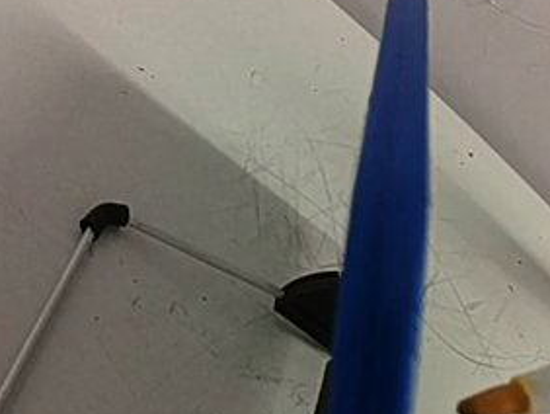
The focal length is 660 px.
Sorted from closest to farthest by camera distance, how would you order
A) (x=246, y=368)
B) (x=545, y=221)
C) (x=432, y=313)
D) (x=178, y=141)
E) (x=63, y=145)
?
(x=246, y=368) → (x=63, y=145) → (x=178, y=141) → (x=432, y=313) → (x=545, y=221)

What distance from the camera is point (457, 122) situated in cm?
68.1

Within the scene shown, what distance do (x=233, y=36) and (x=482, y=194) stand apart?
0.27m

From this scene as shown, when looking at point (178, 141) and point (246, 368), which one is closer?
point (246, 368)

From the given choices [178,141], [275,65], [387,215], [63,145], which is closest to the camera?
[387,215]

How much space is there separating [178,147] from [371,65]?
0.32 m

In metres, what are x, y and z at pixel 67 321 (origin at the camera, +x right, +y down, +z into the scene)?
(-0.085, 0.045, 0.260)

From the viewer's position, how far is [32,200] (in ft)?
0.95

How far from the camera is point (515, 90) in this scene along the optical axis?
27.23 inches

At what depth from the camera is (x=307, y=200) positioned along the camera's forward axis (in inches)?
16.42

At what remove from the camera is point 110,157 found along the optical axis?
0.34 metres

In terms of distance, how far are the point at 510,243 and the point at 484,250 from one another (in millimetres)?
59

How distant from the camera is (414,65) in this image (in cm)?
6.9

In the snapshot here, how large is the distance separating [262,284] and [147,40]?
0.19 meters

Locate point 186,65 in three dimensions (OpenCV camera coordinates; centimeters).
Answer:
(-6.0, -9.4, 43.6)

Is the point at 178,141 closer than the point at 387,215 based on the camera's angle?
No

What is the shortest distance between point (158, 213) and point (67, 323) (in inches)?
3.43

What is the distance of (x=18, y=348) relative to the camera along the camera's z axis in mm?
239

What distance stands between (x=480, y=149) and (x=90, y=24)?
42.8 cm

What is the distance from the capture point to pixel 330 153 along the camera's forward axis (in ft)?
1.55

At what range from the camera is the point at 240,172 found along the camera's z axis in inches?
15.54

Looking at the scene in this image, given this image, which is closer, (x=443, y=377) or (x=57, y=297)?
(x=57, y=297)

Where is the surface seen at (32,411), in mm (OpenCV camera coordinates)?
(-90, 72, 225)
